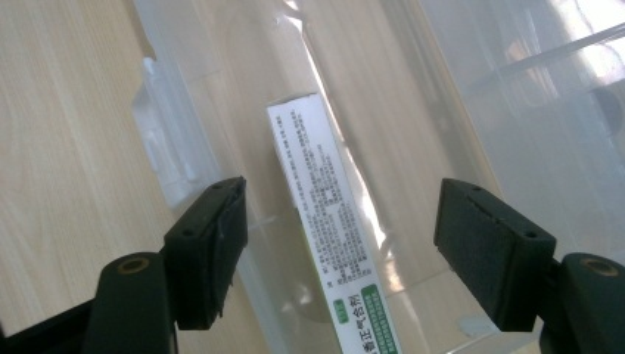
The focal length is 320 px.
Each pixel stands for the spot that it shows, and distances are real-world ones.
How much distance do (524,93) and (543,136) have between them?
1.54 inches

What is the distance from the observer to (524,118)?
0.266 meters

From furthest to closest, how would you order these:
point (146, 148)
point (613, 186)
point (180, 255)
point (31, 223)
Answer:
point (613, 186) > point (31, 223) > point (146, 148) > point (180, 255)

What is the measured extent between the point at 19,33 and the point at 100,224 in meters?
0.159

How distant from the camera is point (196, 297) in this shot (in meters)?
0.073

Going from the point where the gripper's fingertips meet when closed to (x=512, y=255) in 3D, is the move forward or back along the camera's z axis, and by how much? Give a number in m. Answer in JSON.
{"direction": "back", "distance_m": 0.040}

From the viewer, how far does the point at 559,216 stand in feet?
0.862

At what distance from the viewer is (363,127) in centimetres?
25.5

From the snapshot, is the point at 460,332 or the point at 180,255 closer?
the point at 180,255

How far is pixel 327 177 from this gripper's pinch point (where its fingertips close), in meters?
0.038

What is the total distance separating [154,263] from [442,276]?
238 millimetres

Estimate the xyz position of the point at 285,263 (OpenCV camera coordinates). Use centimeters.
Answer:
(-2.0, 6.6, 24.4)

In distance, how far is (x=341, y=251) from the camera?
0.148 meters

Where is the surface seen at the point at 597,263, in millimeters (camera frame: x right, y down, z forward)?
(60, 18, 66)

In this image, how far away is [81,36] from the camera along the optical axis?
0.803 ft

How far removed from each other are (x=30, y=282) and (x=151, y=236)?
89 mm

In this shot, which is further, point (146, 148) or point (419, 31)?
point (419, 31)

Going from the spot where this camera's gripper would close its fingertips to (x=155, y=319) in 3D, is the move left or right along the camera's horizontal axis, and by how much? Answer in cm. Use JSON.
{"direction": "left", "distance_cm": 3.5}

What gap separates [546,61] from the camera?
271 millimetres

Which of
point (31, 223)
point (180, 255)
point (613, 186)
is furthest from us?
point (613, 186)

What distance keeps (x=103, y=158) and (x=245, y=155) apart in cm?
10.6

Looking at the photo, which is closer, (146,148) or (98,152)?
(146,148)

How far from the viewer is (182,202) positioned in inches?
7.16

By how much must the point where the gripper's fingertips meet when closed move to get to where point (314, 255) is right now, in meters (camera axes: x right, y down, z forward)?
(-0.008, 0.030, 0.035)

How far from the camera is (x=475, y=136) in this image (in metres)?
0.262

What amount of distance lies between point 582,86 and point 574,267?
29.0cm

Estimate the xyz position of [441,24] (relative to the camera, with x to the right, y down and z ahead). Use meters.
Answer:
(0.108, -0.127, 0.266)
